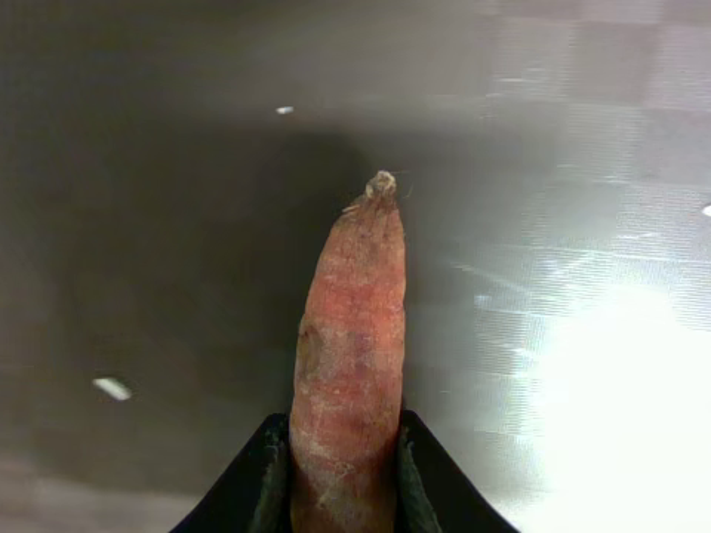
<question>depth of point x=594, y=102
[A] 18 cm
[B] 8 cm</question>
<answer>[B]</answer>
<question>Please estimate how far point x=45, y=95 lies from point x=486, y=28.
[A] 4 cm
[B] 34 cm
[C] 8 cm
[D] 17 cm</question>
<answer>[C]</answer>
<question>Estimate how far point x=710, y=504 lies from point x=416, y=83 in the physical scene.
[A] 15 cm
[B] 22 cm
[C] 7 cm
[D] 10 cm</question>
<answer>[D]</answer>
